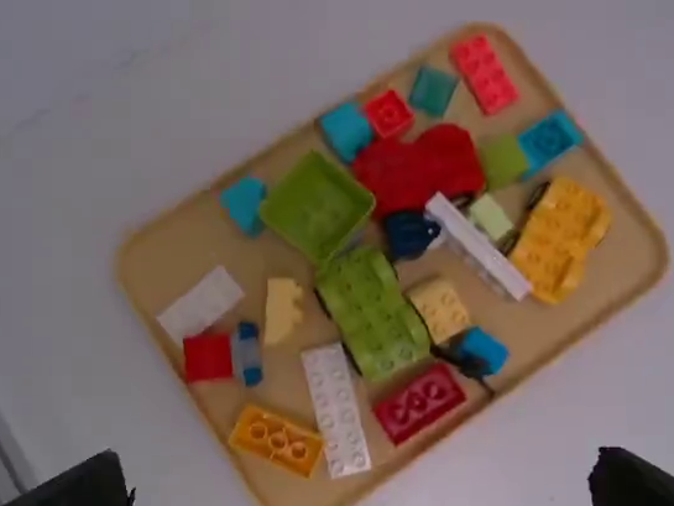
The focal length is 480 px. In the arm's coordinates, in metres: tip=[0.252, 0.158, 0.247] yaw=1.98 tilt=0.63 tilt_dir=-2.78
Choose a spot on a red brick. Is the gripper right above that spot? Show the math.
Red brick: pixel (418, 402)
Spot straight below the gripper: (349, 410)
Gap right in the image ≈ 0.051 m
Gap up in the image ≈ 0.005 m
Image right, in the arm's axes = (cos(yaw), sin(yaw)) = (cos(1.98), sin(1.98)) = (-0.398, 0.917)
Image up, in the arm's axes = (-sin(yaw), cos(yaw)) = (-0.917, -0.398)
Move = gap right · image right + gap up · image up = 0.051 · (-0.398, 0.917) + 0.005 · (-0.917, -0.398) = (-0.025, 0.045) m
New position = tip + move = (0.252, 0.158) + (-0.025, 0.045) = (0.227, 0.203) m
Distance to move = √((-0.025)² + 0.045²) = 0.051 m
Lined up (within 0.02 m)? 0.051 ≥ 0.02, so no
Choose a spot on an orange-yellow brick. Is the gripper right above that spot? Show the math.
Orange-yellow brick: pixel (276, 442)
Spot straight below the gripper: (349, 410)
Gap right in the image ≈ -0.052 m
Gap up in the image ≈ -0.023 m
Image right, in the arm's axes = (cos(yaw), sin(yaw)) = (cos(1.98), sin(1.98)) = (-0.398, 0.917)
Image up, in the arm's axes = (-sin(yaw), cos(yaw)) = (-0.917, -0.398)
Move = gap right · image right + gap up · image up = -0.052 · (-0.398, 0.917) + (-0.023) · (-0.917, -0.398) = (0.042, -0.039) m
New position = tip + move = (0.252, 0.158) + (0.042, -0.039) = (0.294, 0.119) m
Distance to move = √(0.042² + (-0.039)²) = 0.057 m
Lined up (within 0.02 m)? 0.057 ≥ 0.02, so no
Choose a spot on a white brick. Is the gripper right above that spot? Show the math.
White brick: pixel (337, 410)
Spot straight below the gripper: (349, 410)
Gap right in the image ≈ -0.009 m
Gap up in the image ≈ 0.000 m
Image right, in the arm's axes = (cos(yaw), sin(yaw)) = (cos(1.98), sin(1.98)) = (-0.398, 0.917)
Image up, in the arm's axes = (-sin(yaw), cos(yaw)) = (-0.917, -0.398)
Move = gap right · image right + gap up · image up = -0.009 · (-0.398, 0.917) + 0.000 · (-0.917, -0.398) = (0.004, -0.008) m
New position = tip + move = (0.252, 0.158) + (0.004, -0.008) = (0.256, 0.150) m
Distance to move = √(0.004² + (-0.008)²) = 0.009 m
Lined up (within 0.02 m)? 0.009 < 0.02, so yes
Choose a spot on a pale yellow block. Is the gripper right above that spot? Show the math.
Pale yellow block: pixel (439, 309)
Spot straight below the gripper: (349, 410)
Gap right in the image ≈ 0.068 m
Gap up in the image ≈ 0.073 m
Image right, in the arm's axes = (cos(yaw), sin(yaw)) = (cos(1.98), sin(1.98)) = (-0.398, 0.917)
Image up, in the arm's axes = (-sin(yaw), cos(yaw)) = (-0.917, -0.398)
Move = gap right · image right + gap up · image up = 0.068 · (-0.398, 0.917) + 0.073 · (-0.917, -0.398) = (-0.094, 0.033) m
New position = tip + move = (0.252, 0.158) + (-0.094, 0.033) = (0.158, 0.191) m
Distance to move = √((-0.094)² + 0.033²) = 0.100 m
Lined up (within 0.02 m)? 0.100 ≥ 0.02, so no
